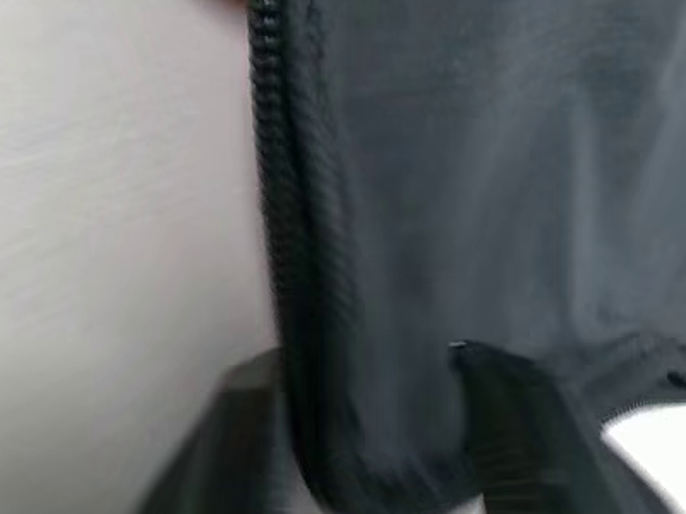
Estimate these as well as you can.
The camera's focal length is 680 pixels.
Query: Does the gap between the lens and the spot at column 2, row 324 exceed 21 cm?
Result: No.
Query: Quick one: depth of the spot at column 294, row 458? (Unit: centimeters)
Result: 8.9 cm.
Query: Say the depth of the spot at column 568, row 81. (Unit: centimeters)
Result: 13.8 cm.
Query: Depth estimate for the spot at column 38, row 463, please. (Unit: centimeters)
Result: 8.9 cm.
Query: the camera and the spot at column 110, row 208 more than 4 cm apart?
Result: Yes.
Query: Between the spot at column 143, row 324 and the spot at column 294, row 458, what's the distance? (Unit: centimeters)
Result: 3.1 cm.
